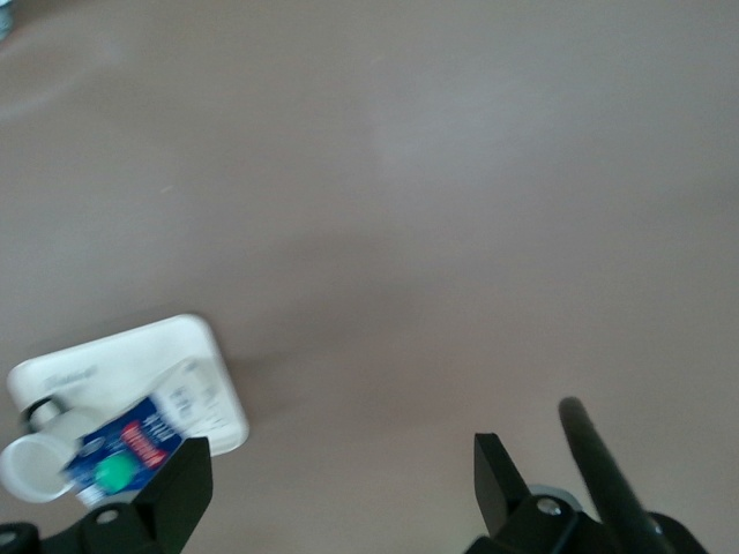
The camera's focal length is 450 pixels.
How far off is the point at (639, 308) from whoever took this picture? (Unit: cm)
Around 62.6 cm.
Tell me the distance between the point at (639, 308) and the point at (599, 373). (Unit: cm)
Around 10.8 cm.
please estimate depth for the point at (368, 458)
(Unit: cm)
Around 68.4 cm.
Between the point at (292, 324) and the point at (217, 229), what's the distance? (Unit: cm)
Around 16.9 cm.
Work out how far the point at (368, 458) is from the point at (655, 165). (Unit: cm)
Around 57.9 cm.
